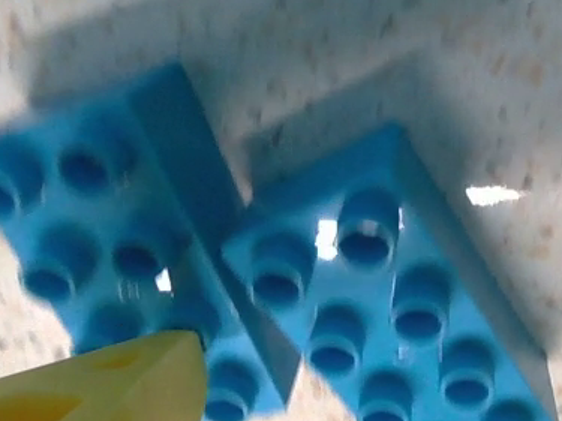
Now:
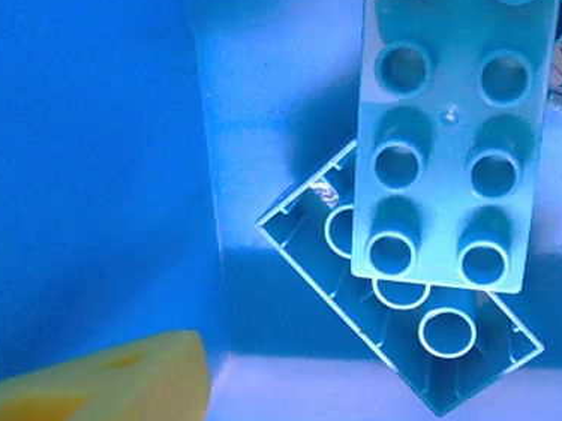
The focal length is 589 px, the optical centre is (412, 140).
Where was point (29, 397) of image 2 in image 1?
on the gripper
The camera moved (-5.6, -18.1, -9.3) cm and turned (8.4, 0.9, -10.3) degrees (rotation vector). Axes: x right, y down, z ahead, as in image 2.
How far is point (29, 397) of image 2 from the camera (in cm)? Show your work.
In image 1: it moves with the camera, so can't triangulate
Depth by eye ≈ 7.0 cm
